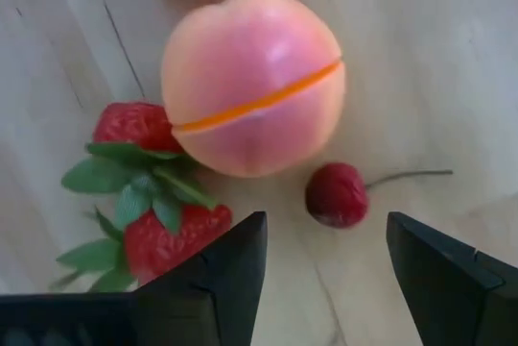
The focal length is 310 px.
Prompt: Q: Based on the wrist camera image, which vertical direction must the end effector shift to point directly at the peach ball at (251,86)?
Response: Up

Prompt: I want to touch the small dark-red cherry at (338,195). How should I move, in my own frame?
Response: Right: 1mm, up: 10mm, forward: 2mm

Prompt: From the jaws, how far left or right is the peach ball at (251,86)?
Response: Left: 23mm

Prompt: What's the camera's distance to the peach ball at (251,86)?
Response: 73mm

